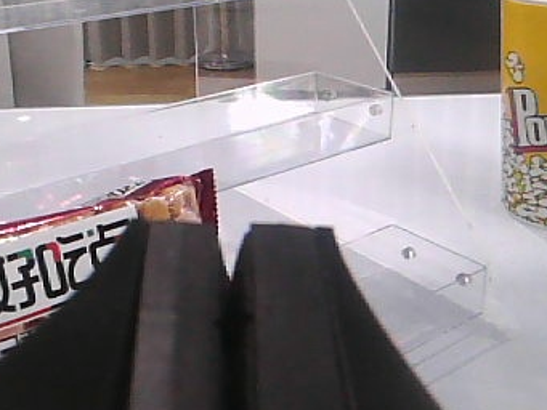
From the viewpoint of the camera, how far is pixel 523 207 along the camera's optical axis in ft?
2.062

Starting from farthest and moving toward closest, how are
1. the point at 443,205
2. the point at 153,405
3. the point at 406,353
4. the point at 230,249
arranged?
the point at 443,205
the point at 230,249
the point at 406,353
the point at 153,405

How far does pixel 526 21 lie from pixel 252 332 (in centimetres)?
52.8

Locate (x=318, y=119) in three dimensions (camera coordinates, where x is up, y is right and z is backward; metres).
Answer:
(0.053, 0.028, -0.489)

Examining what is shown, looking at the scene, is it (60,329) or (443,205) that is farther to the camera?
(443,205)

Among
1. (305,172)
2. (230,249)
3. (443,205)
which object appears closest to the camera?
(230,249)

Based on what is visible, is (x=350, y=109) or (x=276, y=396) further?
(x=350, y=109)

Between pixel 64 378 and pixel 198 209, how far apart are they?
314 millimetres

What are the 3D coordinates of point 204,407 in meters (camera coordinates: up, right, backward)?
(-0.019, -0.007, -0.079)

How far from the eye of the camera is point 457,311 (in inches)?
20.43

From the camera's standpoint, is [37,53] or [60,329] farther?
[37,53]

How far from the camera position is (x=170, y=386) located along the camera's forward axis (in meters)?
0.081

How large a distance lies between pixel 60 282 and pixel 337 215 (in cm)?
33.8

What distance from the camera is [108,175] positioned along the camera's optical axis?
39.3 cm

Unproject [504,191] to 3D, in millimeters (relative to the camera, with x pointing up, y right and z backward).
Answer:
(12, 188, -658)

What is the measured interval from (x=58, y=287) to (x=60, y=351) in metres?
0.273

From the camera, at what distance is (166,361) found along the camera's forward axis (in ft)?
0.276

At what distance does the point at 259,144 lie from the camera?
45.8 centimetres

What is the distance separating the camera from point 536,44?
0.563 meters

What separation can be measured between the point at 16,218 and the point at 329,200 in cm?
35.2

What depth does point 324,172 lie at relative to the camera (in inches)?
28.86

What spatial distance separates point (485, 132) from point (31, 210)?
22.56 inches

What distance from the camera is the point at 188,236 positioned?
0.112 metres
